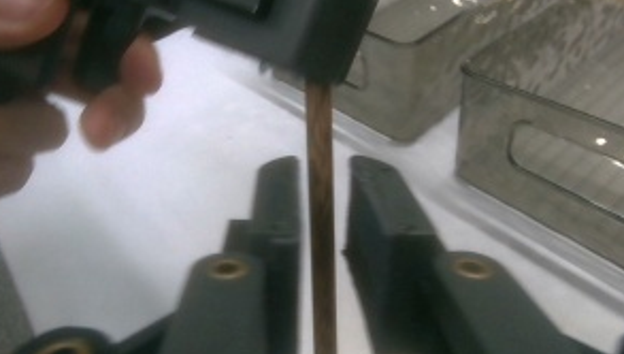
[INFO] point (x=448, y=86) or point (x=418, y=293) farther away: point (x=448, y=86)
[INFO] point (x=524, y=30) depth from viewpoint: 26.6 centimeters
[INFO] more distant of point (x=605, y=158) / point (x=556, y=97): point (x=556, y=97)
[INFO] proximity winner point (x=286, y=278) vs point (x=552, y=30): point (x=286, y=278)
